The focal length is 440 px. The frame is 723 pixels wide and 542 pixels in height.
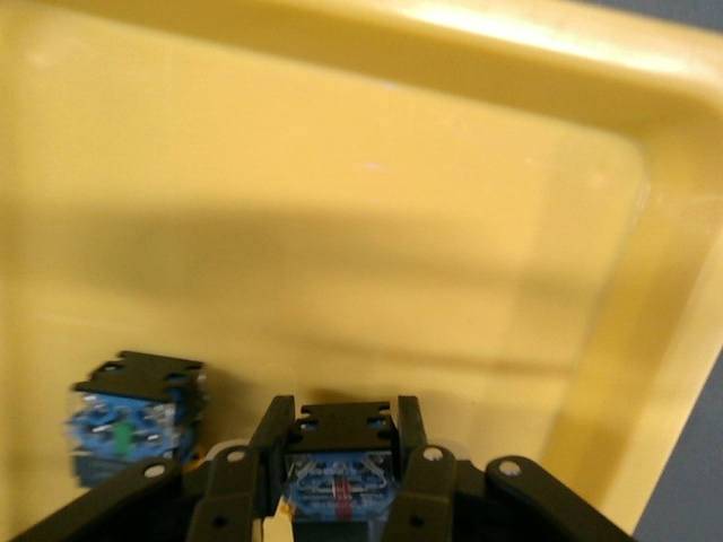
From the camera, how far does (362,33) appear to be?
0.120 m

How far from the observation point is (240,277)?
0.157 metres

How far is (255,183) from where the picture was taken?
0.484ft

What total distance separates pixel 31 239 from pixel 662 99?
0.209m

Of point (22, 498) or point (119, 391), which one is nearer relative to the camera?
point (119, 391)

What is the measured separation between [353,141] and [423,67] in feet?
0.102

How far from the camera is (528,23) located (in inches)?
4.36

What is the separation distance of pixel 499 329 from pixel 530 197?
0.159 ft

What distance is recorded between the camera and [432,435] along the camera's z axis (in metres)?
0.174

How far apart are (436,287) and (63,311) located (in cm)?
13.9

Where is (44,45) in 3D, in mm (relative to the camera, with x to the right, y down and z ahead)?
(-101, -71, 136)

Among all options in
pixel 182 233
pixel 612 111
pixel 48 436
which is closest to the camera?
pixel 612 111

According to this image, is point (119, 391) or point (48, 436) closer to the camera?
point (119, 391)

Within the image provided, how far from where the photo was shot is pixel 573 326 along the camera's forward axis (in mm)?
159

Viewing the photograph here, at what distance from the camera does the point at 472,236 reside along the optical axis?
151 mm

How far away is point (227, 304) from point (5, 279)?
8.2cm

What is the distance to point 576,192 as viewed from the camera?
14.6cm

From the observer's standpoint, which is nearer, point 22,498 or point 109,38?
point 109,38

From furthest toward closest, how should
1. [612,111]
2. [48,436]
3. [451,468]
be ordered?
[48,436] → [612,111] → [451,468]

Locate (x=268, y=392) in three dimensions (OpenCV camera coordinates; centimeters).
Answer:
(-3.8, 4.7, 17.0)

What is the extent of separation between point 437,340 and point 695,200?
0.093m

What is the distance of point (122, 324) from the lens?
16.4cm

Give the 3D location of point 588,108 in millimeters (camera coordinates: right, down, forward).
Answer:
(69, -51, 134)
